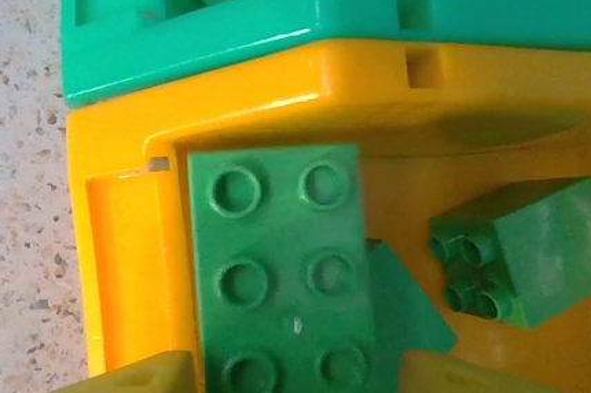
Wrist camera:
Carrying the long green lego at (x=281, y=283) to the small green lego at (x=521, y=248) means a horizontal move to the right in the frame.
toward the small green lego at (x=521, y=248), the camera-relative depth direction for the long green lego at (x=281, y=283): farther
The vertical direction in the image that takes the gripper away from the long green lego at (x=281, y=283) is down.
